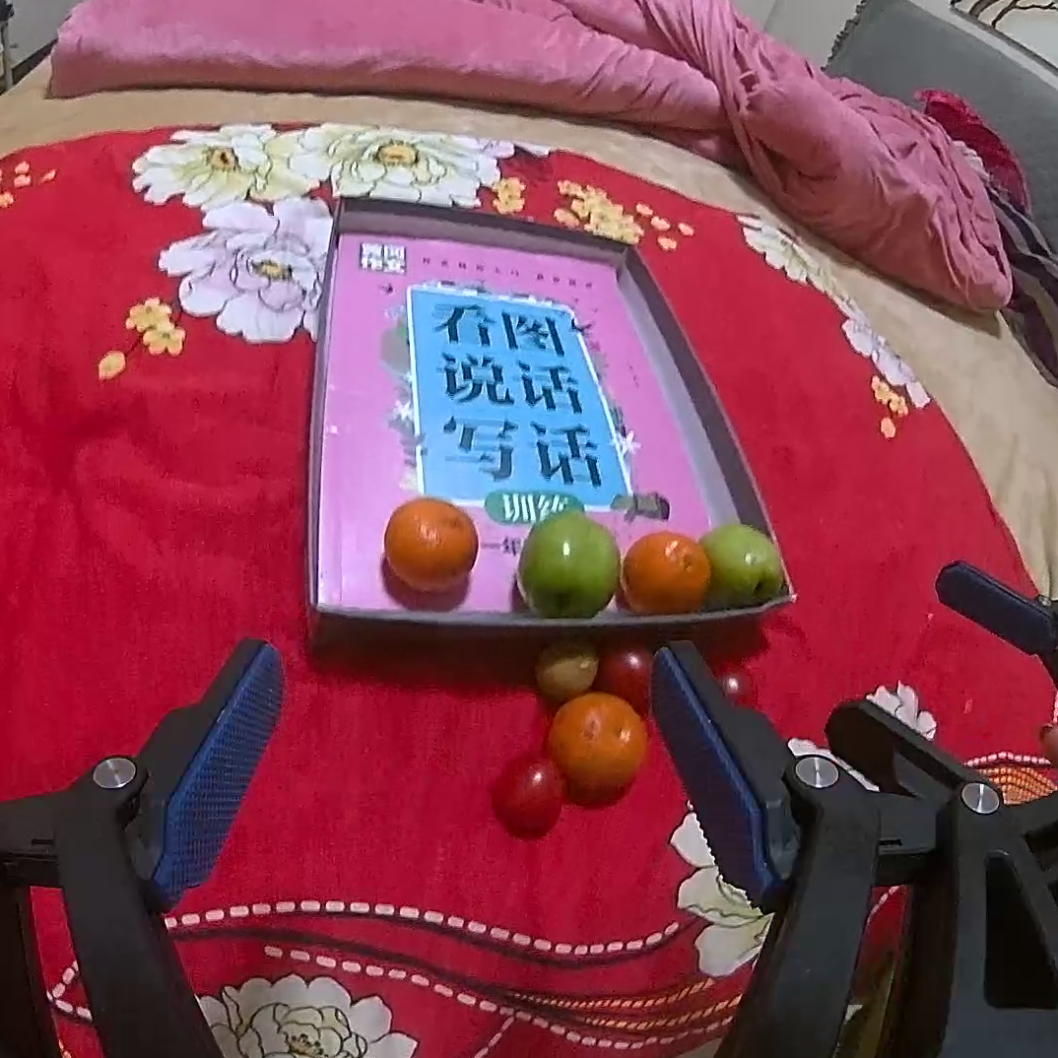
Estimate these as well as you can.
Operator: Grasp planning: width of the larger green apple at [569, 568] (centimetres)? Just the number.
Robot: 4.3
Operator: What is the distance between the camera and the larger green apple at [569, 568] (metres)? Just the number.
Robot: 0.242
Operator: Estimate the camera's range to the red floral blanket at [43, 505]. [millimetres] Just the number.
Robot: 237
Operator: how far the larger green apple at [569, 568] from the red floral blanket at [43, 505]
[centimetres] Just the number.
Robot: 24.4
